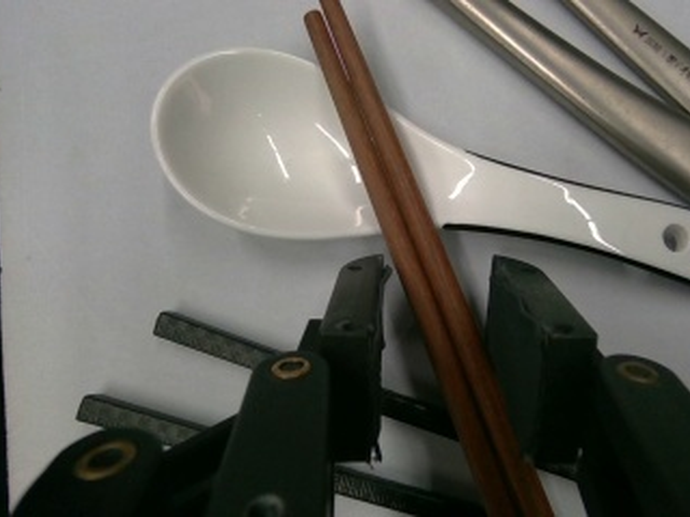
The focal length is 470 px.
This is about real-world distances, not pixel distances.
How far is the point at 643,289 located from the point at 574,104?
0.156 ft

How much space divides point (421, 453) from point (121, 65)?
128 mm

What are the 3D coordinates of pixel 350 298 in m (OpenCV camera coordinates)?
(0.001, 0.007, 0.080)

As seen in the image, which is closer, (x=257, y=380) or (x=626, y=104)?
(x=257, y=380)

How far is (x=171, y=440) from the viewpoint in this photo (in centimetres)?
11.2

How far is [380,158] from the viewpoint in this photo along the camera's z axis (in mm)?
106

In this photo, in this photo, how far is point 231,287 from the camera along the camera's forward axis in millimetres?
120

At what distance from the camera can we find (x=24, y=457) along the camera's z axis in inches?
4.75

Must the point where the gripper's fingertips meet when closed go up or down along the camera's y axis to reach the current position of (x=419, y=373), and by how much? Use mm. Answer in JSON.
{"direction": "down", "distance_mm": 21}

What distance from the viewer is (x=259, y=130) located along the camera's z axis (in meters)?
0.111

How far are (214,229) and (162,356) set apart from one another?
3.4 cm

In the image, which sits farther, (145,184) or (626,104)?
(145,184)

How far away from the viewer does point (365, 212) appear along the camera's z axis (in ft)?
0.347

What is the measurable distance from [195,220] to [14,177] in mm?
52

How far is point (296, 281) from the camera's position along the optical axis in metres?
0.117

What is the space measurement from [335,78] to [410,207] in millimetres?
36

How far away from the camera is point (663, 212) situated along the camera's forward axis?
9.6 cm

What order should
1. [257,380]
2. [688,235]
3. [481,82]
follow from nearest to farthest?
[257,380] → [688,235] → [481,82]

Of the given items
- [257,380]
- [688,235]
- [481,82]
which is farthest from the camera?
[481,82]

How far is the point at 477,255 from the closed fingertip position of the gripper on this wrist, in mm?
15

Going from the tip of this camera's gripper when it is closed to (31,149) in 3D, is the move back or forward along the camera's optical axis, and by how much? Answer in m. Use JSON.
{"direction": "forward", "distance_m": 0.022}

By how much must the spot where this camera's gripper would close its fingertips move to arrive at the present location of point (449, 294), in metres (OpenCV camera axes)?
(0.000, 0.000, -0.026)

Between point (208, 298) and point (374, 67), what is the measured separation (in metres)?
0.073

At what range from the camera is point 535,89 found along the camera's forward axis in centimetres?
11.5

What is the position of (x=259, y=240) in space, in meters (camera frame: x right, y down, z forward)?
(-0.021, -0.005, 0.120)

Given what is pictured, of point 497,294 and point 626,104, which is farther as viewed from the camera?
point 626,104

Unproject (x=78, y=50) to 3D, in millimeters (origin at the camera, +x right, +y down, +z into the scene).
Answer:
(-73, -57, 136)
